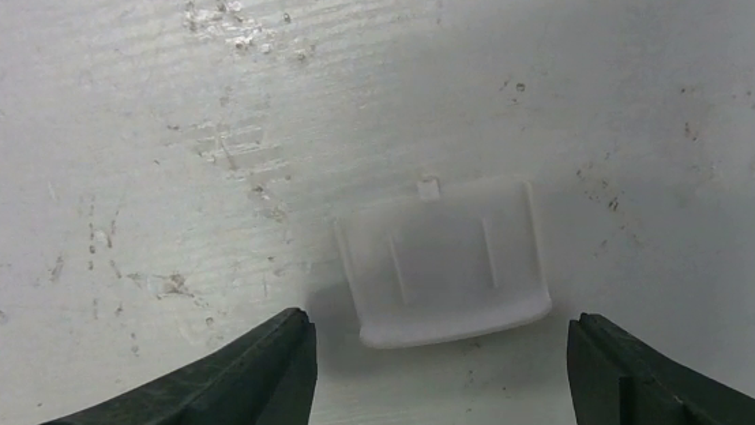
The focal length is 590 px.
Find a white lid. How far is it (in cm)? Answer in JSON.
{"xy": [438, 248], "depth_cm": 14.9}
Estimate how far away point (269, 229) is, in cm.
14.7
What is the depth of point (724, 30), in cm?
13.3
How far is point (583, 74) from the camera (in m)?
0.14
